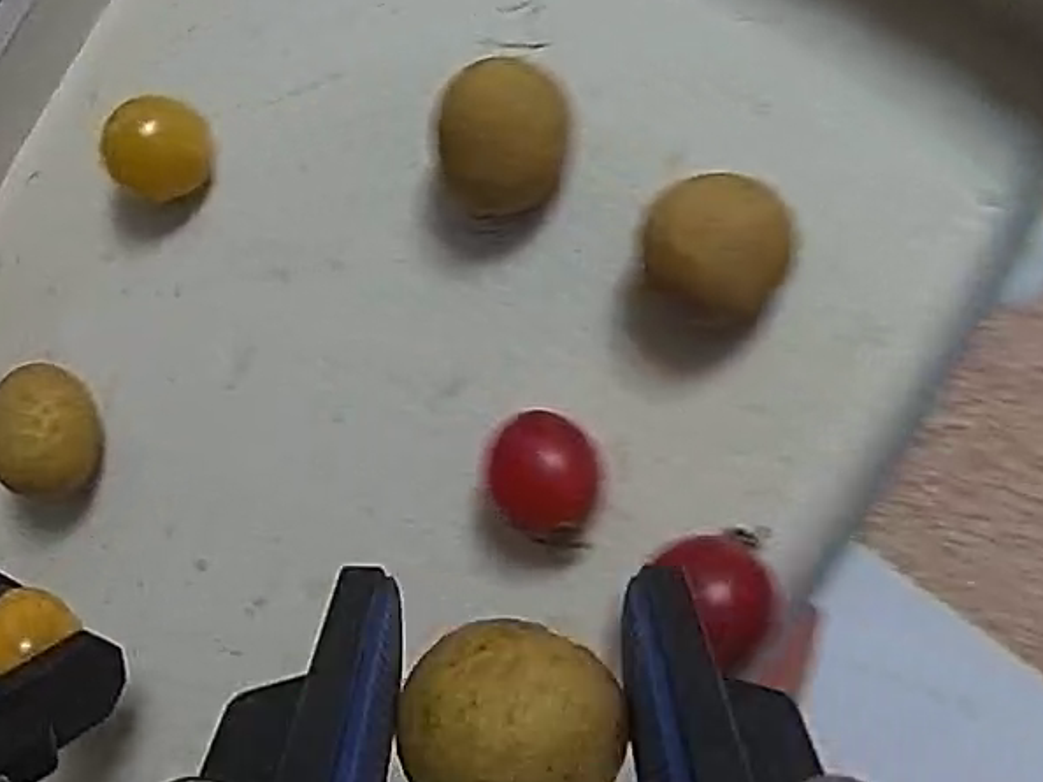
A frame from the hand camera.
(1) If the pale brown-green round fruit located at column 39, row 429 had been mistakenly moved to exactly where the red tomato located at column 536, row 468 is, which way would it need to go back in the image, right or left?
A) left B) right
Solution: A)
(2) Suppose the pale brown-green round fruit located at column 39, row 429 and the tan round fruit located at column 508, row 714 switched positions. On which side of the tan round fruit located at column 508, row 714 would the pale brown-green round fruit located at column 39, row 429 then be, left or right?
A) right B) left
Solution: A)
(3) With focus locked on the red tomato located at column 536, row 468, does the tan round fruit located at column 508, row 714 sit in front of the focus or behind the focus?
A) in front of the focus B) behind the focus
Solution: A)
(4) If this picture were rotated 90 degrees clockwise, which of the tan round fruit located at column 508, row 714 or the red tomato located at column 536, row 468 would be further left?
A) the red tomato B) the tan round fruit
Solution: B)
